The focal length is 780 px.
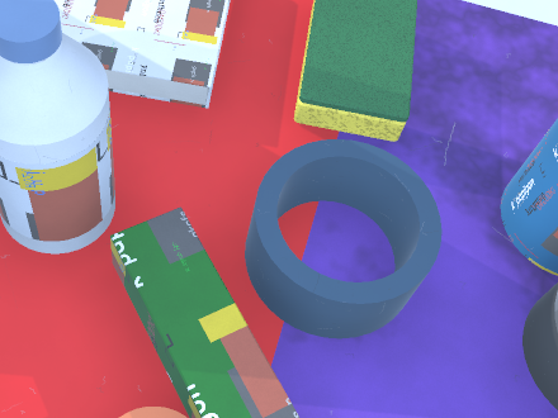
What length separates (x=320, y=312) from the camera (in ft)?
1.33

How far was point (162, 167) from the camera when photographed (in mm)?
470

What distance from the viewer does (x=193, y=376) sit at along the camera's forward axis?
0.37m

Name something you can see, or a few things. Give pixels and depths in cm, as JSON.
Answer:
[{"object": "book", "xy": [100, 0], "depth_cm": 50.2}, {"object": "sponge", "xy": [358, 61], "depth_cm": 49.8}]

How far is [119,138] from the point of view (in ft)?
1.56

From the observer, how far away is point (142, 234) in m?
0.41

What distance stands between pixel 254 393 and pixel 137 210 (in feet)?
0.45

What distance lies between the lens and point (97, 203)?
41.0 centimetres

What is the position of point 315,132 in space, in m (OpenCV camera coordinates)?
(0.023, -0.049, 0.500)

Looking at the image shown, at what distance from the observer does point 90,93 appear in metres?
0.35

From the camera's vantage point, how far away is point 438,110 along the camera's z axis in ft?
1.72

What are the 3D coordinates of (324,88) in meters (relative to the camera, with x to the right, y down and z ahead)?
(0.027, -0.074, 0.484)
